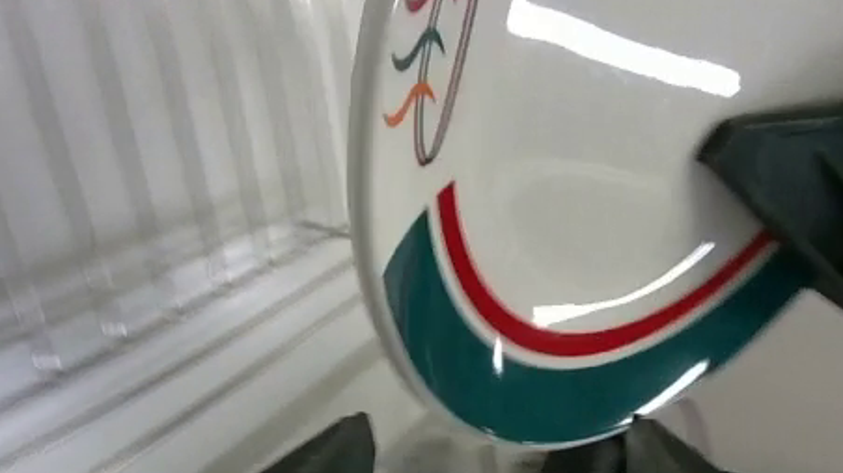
* **fingertip approach offset of the white plate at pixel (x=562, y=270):** 4.4cm
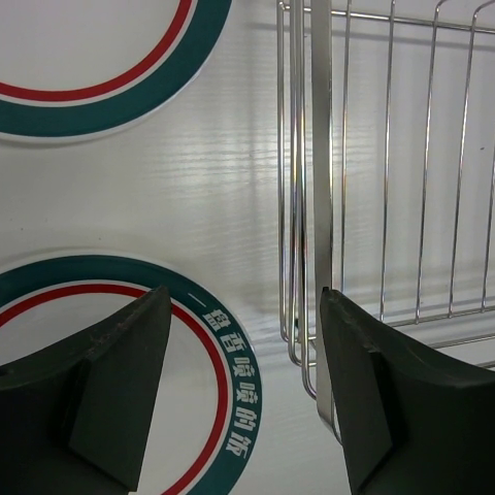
* **fingertip approach offset of the white plate at pixel (x=34, y=304):** 3.8cm
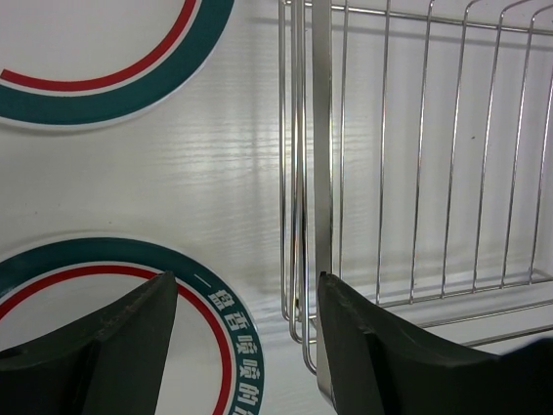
* **fingertip approach offset of the white plate at pixel (x=49, y=285):** 3.9cm
